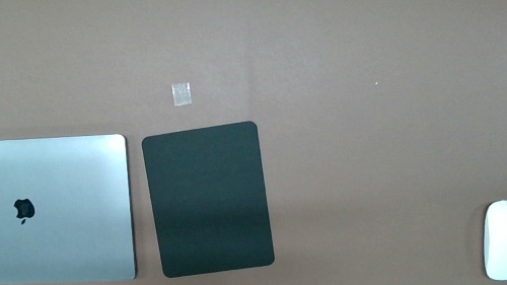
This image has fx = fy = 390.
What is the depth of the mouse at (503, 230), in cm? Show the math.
Physical size ≈ 11.5 cm
Edge pixels: (503, 200), (503, 280)
Size in the image = 280 - 200 = 80 px
Distance = focal length * physical size / size in the image = 390 * 11.5 / 80 = 56.1 cm
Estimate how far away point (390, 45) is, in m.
0.523
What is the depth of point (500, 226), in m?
0.532
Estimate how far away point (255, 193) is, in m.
0.555
